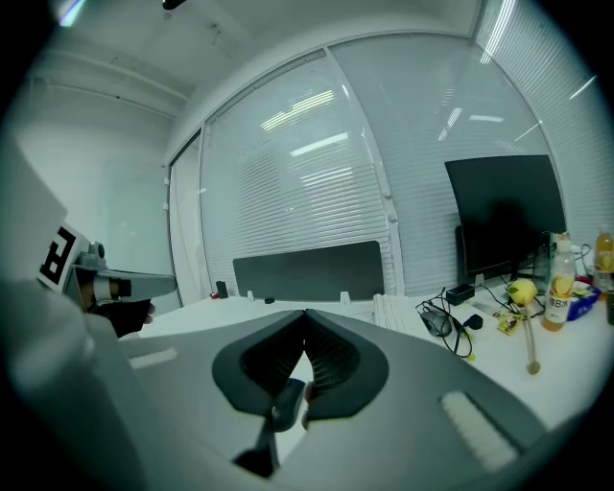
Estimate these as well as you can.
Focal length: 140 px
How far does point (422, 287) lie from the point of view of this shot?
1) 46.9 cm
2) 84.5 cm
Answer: 1) 46.9 cm
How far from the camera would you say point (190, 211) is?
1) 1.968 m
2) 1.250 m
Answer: 2) 1.250 m
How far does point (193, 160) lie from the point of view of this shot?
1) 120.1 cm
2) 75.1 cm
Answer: 1) 120.1 cm
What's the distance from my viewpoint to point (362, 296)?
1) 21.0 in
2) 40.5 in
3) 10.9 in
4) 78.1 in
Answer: 1) 21.0 in
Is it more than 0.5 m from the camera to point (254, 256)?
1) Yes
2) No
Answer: 1) Yes
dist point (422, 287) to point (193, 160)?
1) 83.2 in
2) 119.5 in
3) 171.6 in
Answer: 1) 83.2 in
